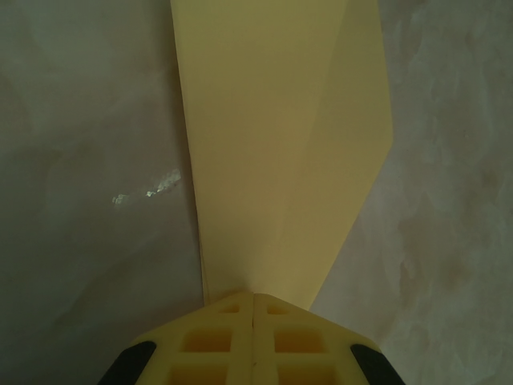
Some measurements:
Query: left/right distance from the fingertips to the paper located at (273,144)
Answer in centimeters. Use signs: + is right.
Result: 0.6
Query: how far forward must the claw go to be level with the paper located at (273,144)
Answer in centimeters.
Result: 2.9
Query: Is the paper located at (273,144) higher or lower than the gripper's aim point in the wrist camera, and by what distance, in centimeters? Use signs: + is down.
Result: -4.2
